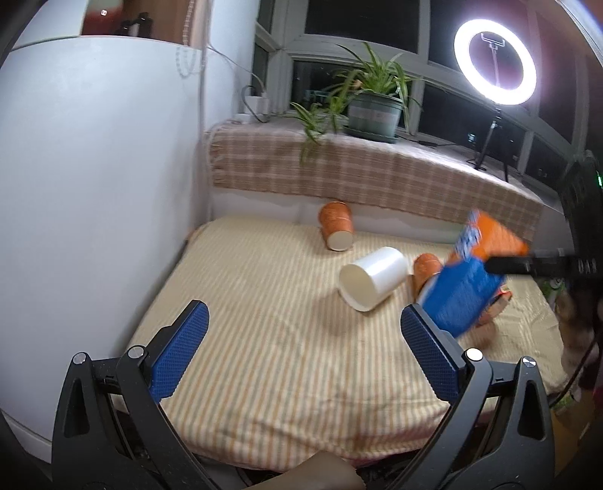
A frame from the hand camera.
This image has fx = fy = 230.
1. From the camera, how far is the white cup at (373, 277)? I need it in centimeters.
Roughly 29.2 centimeters.
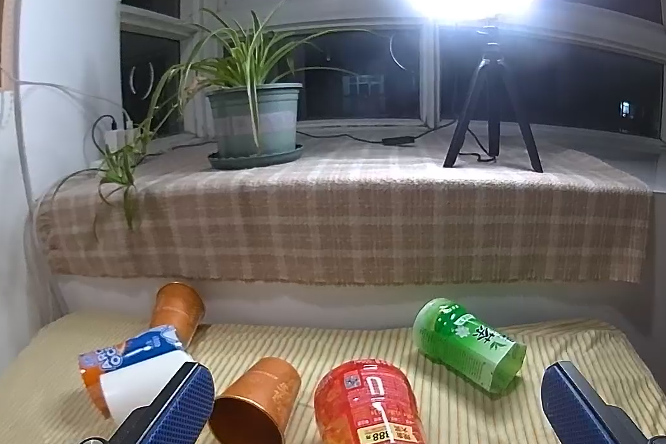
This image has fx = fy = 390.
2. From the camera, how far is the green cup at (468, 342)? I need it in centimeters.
Roughly 38.2 centimeters.
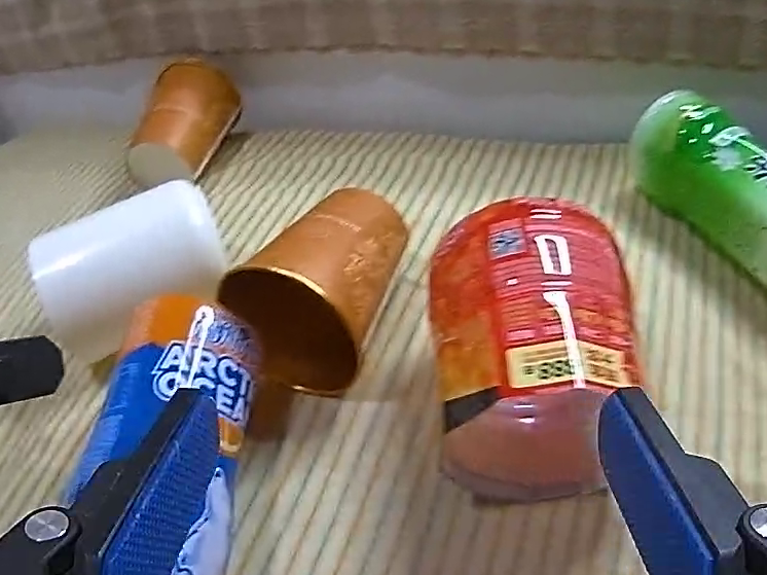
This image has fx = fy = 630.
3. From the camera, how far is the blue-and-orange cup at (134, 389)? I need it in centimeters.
Roughly 21.6 centimeters.
